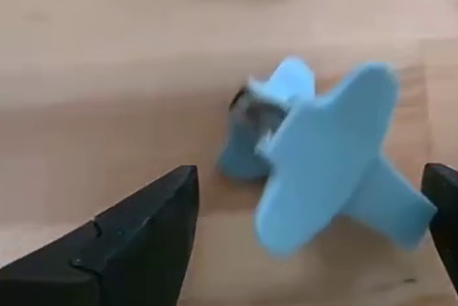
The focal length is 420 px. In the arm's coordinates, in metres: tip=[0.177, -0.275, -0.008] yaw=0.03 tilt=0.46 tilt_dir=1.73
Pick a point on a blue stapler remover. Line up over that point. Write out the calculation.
Blue stapler remover: at (315, 153)
Spot straight below the gripper: (319, 179)
Error right in the picture: about -0.001 m
Error up in the picture: about 0.007 m
Picture right, in the arm's axes = (cos(yaw), sin(yaw)) = (cos(0.03), sin(0.03)) = (1.000, 0.030)
Picture up, in the arm's axes = (-sin(yaw), cos(yaw)) = (-0.030, 1.000)
Move = error right * picture right + error up * picture up = -0.001 * (1.000, 0.030) + 0.007 * (-0.030, 1.000) = (-0.001, 0.007) m
New position = tip + move = (0.177, -0.275) + (-0.001, 0.007) = (0.176, -0.268) m
Length of the move = sqrt((-0.001)^2 + 0.007^2) = 0.007 m
Lined up before the move (within 0.02 m)? 0.007 < 0.02, so yes
